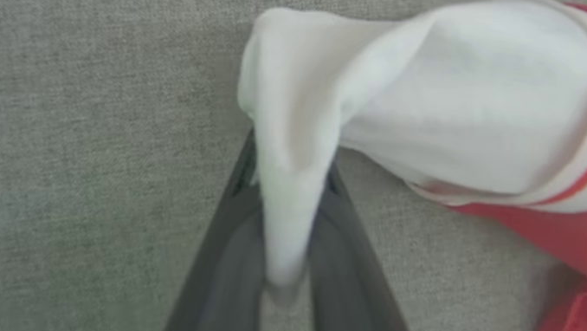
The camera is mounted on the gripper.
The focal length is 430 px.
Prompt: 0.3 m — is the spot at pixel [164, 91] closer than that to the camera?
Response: Yep.

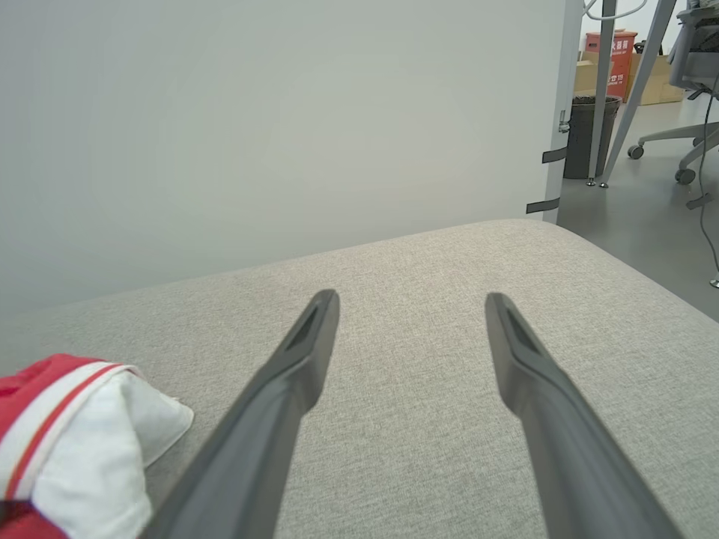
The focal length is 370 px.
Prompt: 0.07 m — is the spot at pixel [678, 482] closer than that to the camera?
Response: Nope.

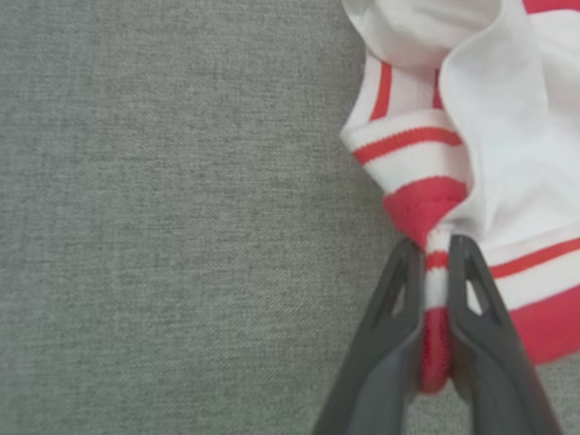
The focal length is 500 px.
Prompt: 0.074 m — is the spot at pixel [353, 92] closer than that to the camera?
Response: Nope.

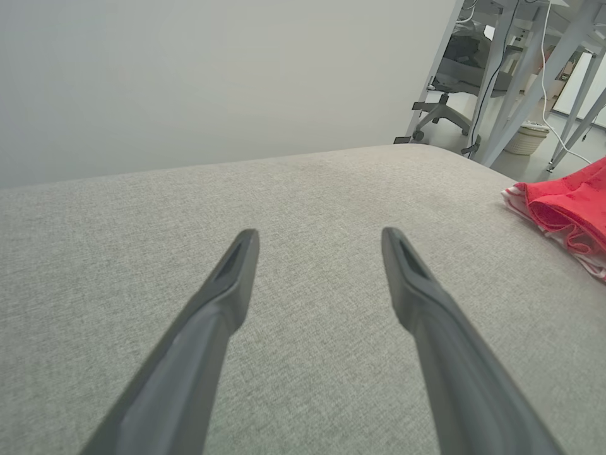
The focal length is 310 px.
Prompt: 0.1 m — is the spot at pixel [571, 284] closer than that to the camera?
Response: Nope.

